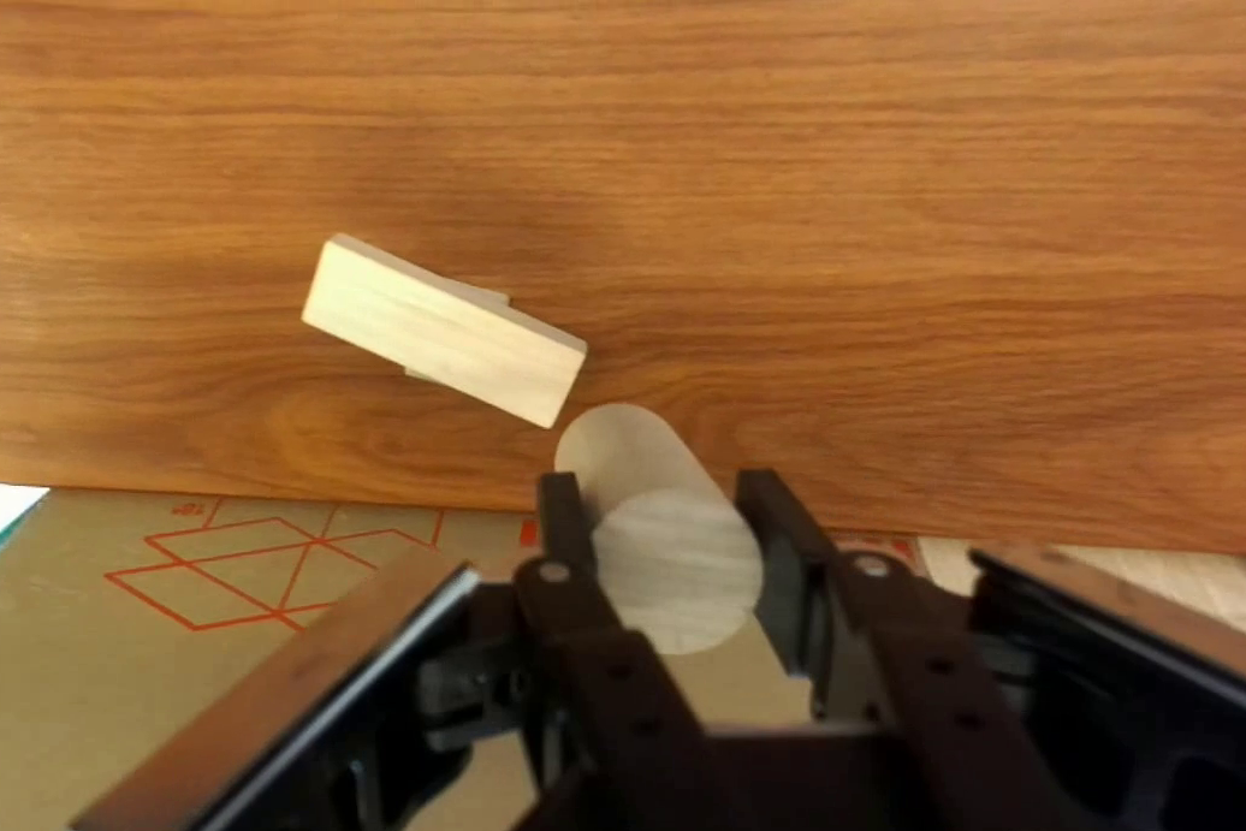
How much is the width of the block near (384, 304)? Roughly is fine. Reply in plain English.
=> To fit around the block near (384, 304), the fingers should spread 32 mm.
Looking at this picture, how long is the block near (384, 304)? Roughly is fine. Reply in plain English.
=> Tip to tip, the block near (384, 304) measures about 90 mm.
